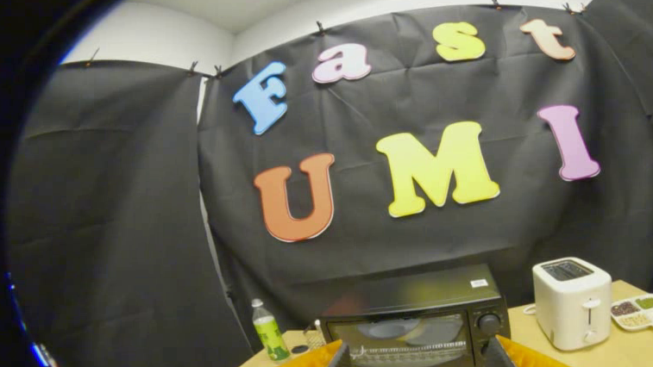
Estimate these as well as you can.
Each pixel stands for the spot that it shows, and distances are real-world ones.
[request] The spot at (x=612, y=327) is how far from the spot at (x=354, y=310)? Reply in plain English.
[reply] Straight line: 52.1cm.
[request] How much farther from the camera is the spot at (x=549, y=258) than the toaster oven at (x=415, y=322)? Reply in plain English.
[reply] 23.3cm more distance.
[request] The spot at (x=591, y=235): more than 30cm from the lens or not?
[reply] yes
